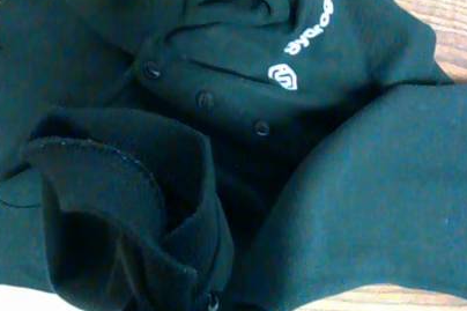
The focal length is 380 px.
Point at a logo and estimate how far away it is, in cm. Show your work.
Pixel: (283, 75)
Opposite edges: (272, 66), (298, 85)
Size in pixels = sqrt((298 - 272)**2 + (85 - 66)**2) = 32 px
Real size ~ 2.3 cm
Depth = focal length * real size / size in pixels = 380 * 2.3 / 32 = 27.3 cm
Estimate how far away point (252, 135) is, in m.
0.257
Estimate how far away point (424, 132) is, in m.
0.284
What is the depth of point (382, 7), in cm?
26.9
